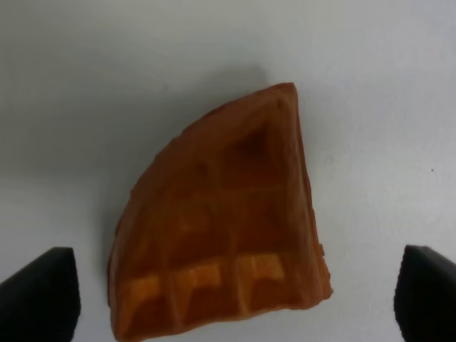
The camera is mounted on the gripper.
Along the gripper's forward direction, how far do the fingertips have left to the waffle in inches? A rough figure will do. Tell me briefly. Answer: About 1 inch.
